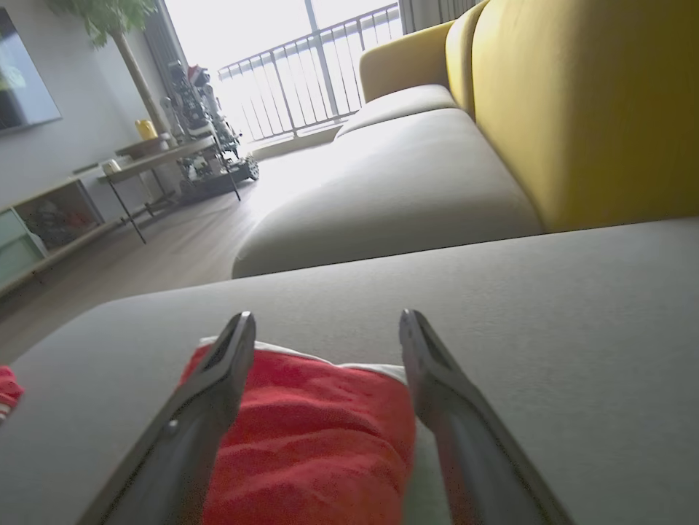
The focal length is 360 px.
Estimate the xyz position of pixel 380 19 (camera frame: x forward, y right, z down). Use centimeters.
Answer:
(349.4, 27.9, -223.7)

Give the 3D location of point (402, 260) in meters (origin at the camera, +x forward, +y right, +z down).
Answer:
(0.442, 0.063, -0.001)

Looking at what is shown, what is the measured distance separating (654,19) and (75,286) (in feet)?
8.02

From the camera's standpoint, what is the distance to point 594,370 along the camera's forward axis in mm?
234

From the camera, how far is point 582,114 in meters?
0.48

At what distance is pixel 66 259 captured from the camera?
8.226 ft

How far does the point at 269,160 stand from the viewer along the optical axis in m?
3.85

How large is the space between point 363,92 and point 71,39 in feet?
7.80

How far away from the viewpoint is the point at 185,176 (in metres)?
3.18

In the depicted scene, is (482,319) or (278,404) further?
(482,319)

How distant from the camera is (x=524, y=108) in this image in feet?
2.20

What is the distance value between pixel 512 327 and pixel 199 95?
3.18m

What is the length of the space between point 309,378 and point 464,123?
115.3 centimetres

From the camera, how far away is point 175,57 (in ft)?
12.04

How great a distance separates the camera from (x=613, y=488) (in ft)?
0.56

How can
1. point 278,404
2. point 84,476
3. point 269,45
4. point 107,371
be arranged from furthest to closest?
point 269,45
point 107,371
point 84,476
point 278,404

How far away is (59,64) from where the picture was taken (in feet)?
8.66

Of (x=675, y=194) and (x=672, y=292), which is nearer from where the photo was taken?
(x=672, y=292)

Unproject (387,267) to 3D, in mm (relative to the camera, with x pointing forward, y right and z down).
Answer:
(428, 44, 7)

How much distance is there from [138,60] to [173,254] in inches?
99.77

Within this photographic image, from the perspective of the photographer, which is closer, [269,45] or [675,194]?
[675,194]

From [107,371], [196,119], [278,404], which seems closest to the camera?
[278,404]

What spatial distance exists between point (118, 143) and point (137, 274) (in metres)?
1.93
